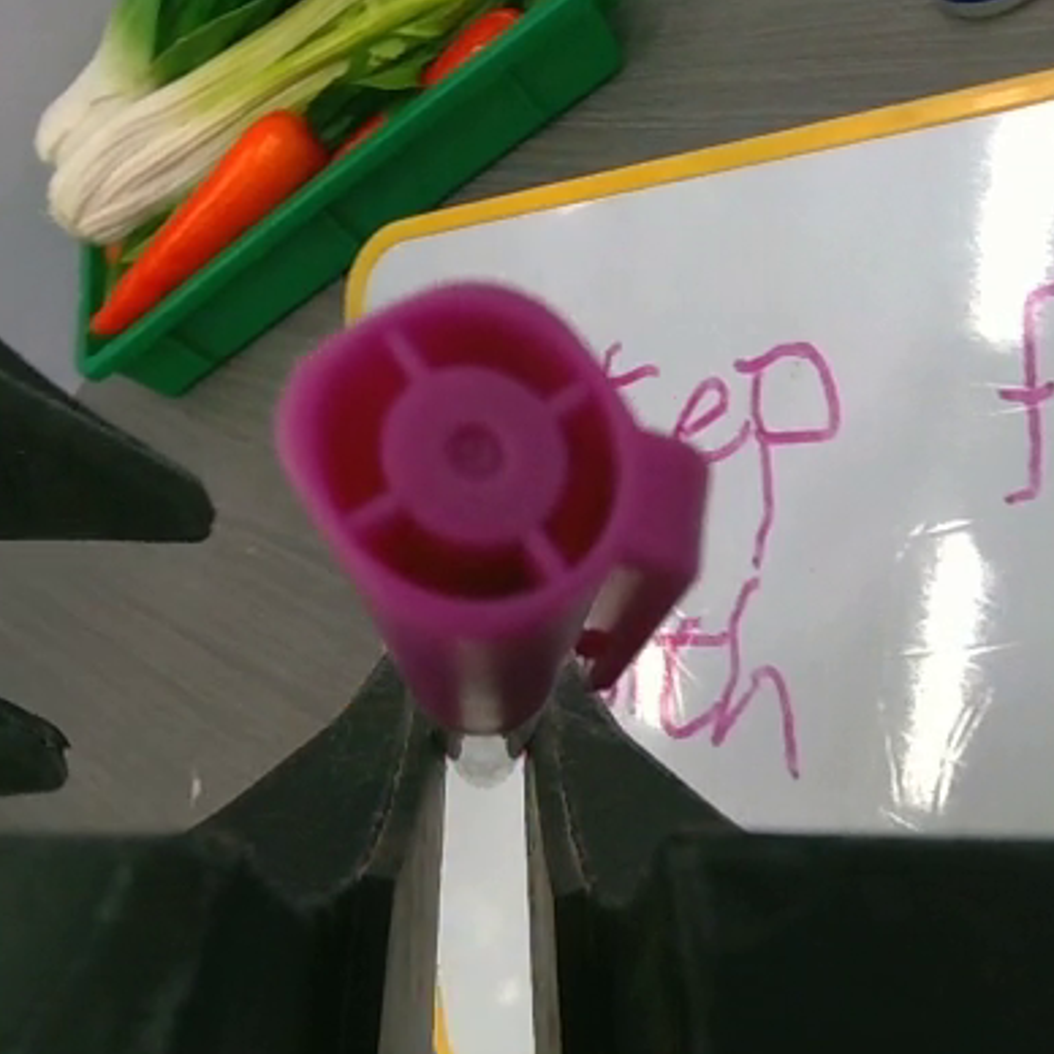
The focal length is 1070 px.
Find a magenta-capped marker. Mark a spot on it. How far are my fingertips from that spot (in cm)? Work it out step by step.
Where the fingertips would meet: pixel (486, 657), depth ~ 14.9 cm
Magenta-capped marker: pixel (512, 528), depth ~ 5.6 cm
Forward = object depth - fingertip depth = 5.6 - 14.9 = -9.3 cm
Right of the fingertips ~ 0.3 cm
Down from the fingertips ~ -1.8 cm
Distance = sqrt(forward**2 + right**2 + down**2) = sqrt((-9.3)**2 + 0.3**2 + (-1.8)**2) = 9.5 cm
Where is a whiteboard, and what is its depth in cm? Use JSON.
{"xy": [1011, 354], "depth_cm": 21.8}
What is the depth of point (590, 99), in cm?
55.0
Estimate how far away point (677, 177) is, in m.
0.255
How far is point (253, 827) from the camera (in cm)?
8.0
